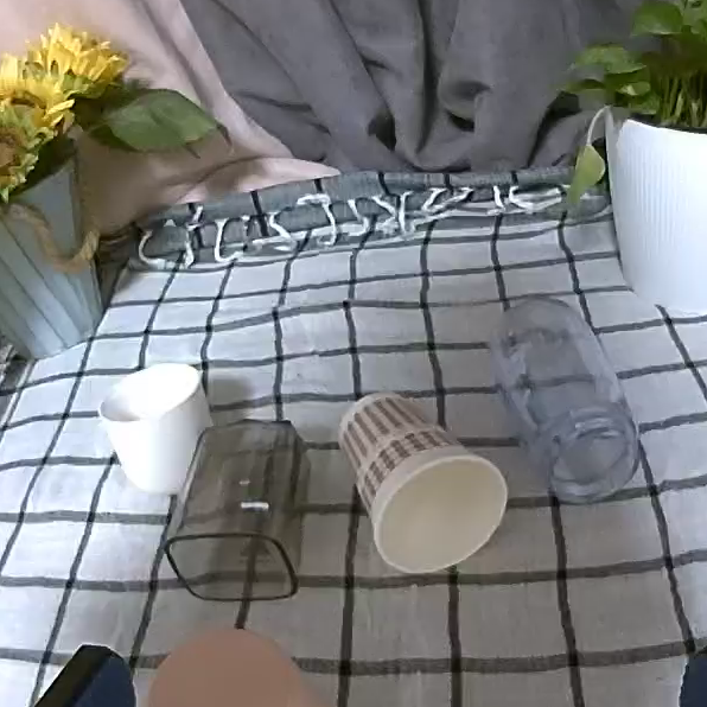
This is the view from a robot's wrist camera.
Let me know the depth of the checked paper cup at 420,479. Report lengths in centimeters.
35.3 centimeters

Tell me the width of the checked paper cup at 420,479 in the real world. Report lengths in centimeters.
6.5 centimeters

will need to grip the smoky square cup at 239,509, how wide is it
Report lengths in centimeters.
6.9 centimeters

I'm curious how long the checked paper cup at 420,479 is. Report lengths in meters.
0.101 meters

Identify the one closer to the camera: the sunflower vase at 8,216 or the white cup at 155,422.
the white cup

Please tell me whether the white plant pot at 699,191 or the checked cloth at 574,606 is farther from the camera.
the white plant pot

